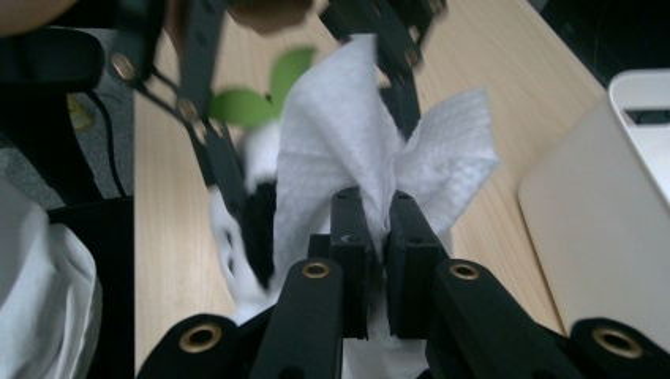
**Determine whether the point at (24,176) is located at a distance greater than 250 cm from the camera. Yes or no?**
No

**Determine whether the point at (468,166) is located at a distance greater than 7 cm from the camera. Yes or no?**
Yes

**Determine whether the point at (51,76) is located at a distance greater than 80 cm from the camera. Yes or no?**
No

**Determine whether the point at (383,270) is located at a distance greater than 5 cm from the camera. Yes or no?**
Yes

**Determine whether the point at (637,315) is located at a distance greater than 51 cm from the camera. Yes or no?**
No

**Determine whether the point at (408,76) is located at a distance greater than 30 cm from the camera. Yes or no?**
No

